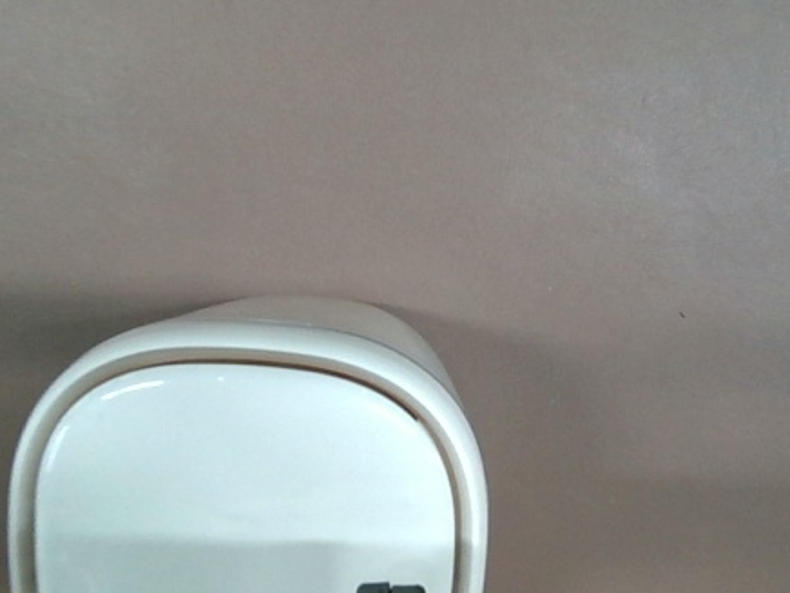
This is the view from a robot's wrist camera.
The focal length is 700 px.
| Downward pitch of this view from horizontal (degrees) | 83° |
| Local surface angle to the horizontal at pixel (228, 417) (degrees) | 3° |
